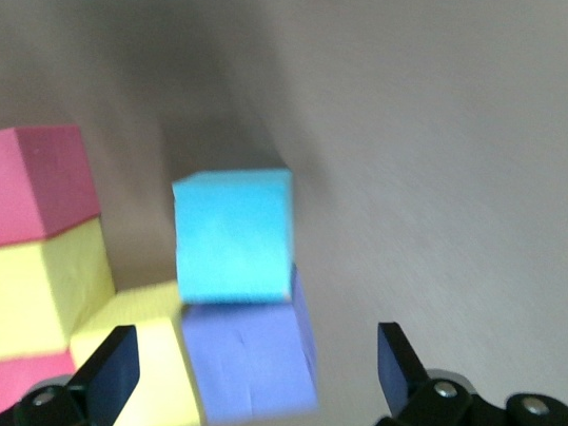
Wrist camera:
Q: How far sideways must you move the gripper to be aligned with the stray pink block at (20, 184), in centimeters?
A: left: 12.3 cm
Q: Up or down from the gripper's aim in the wrist cam: how far to the stray pink block at (20, 184), in centimeters?
A: up: 5.3 cm
Q: Tell me how much farther the gripper must advance to line up with the sky-blue cube at (233, 214). Answer in centimeters.
A: 3.6 cm
Q: How far must the end effector travel sideways and vertically to aim directly at the purple block at (252, 352), in centimeters?
A: left: 0.7 cm, down: 3.8 cm
Q: whats the distance to the yellow block at (20, 298) from the gripper fingers
Answer in centimeters.
A: 13.3 cm
